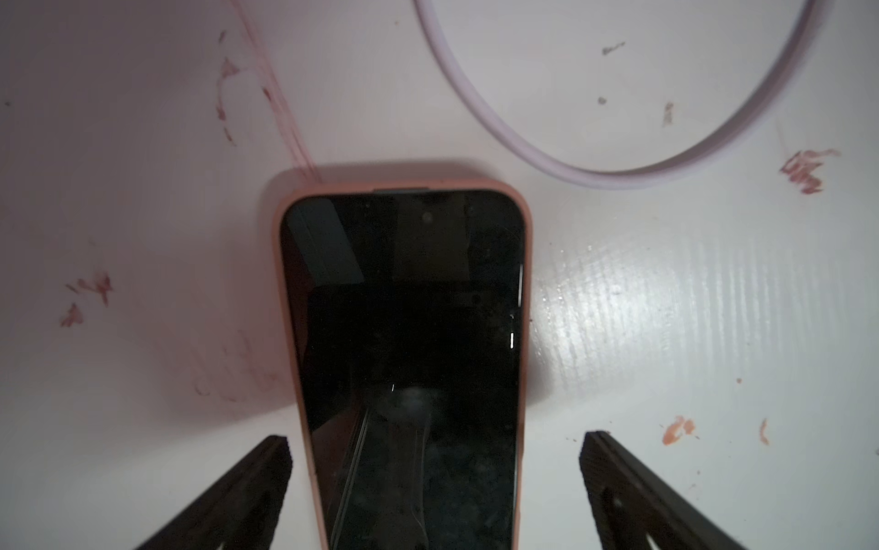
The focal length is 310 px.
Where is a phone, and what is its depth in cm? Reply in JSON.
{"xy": [404, 310], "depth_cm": 9.6}
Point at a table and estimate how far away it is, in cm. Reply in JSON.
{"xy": [142, 214], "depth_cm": 9.7}
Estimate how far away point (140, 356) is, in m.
0.11
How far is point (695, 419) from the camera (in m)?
0.12
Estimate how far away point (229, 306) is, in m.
0.10
